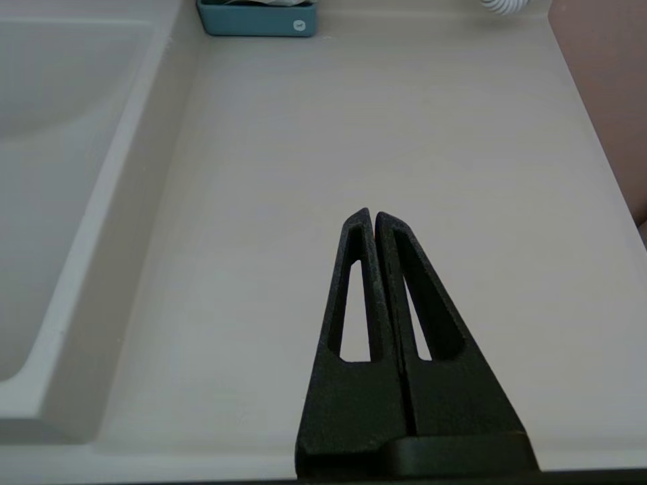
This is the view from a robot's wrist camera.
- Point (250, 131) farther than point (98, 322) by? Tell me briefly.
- Estimated 136 mm.
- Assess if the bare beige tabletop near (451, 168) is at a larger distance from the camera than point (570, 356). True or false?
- true
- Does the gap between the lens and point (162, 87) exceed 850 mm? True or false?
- false
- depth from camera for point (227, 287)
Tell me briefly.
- I'd estimate 316 mm.
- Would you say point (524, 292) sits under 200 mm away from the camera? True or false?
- false
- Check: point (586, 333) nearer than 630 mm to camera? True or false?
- true
